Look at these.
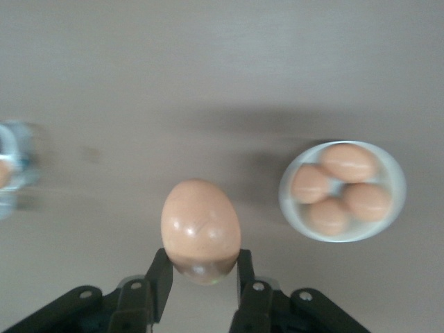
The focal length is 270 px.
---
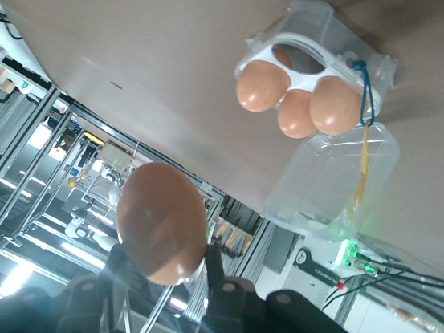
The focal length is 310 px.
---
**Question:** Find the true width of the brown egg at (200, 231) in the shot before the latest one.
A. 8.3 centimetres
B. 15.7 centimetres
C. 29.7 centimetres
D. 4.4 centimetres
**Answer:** D.

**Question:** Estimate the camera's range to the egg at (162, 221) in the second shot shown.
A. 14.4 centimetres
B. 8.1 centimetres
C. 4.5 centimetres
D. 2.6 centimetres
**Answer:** A.

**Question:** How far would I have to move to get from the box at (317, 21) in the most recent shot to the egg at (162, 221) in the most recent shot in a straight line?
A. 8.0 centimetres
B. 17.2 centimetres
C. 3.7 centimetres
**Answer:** B.

